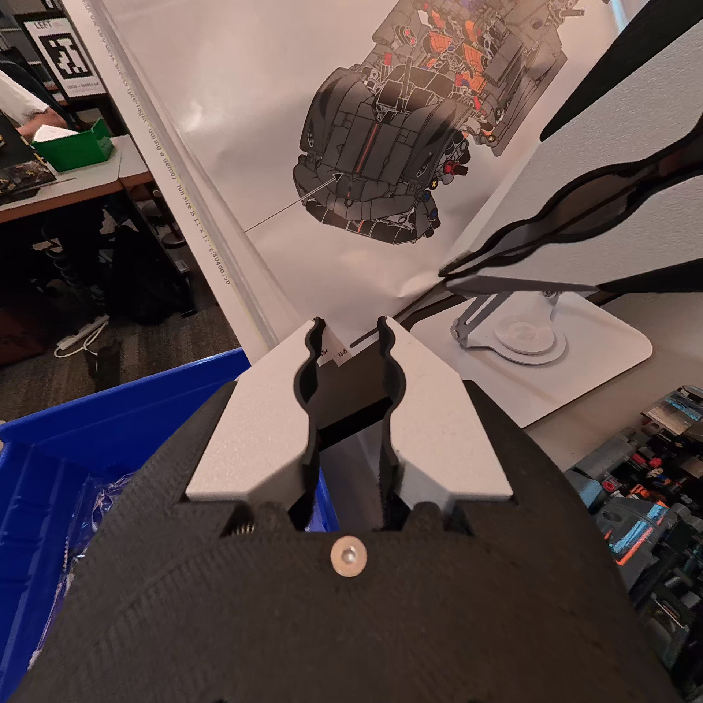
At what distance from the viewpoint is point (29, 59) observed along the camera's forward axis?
4.747m

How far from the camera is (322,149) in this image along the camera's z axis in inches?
5.48

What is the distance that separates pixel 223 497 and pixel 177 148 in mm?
155

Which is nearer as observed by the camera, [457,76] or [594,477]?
[457,76]

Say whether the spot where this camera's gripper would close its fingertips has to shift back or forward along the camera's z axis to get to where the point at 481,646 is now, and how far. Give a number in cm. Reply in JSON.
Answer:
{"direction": "back", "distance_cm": 11.2}

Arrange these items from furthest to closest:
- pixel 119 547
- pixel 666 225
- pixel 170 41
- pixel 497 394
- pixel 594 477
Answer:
pixel 497 394 → pixel 594 477 → pixel 170 41 → pixel 666 225 → pixel 119 547

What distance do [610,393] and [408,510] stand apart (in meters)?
0.236

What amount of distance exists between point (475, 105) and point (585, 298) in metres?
0.334

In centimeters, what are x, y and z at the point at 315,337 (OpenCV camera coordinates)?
(-1.5, -0.6, 11.9)

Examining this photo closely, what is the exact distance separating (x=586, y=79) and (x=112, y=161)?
5.457ft

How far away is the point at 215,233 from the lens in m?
0.145

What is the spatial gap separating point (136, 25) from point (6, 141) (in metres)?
1.471

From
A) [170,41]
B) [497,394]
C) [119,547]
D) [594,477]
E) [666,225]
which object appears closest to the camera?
[119,547]

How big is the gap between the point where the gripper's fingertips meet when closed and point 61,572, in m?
0.277

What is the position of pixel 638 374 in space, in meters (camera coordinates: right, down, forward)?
(0.295, 0.024, 0.304)

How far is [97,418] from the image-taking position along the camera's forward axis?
0.769 ft

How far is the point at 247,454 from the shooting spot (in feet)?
0.232

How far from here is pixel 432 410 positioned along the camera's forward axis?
0.270 feet

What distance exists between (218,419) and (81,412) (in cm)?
22.7

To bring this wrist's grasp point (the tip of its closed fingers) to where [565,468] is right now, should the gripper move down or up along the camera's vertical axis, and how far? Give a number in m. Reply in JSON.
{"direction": "down", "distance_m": 0.116}

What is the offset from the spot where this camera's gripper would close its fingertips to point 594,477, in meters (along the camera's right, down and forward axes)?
(0.165, 0.101, 0.049)

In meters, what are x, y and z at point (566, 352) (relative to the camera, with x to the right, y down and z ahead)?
(0.238, 0.001, 0.327)

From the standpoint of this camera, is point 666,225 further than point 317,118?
No

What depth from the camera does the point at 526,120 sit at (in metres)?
0.152

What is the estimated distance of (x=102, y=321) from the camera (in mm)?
1577

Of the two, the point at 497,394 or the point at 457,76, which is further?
the point at 497,394

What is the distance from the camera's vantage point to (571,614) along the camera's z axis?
0.043 m
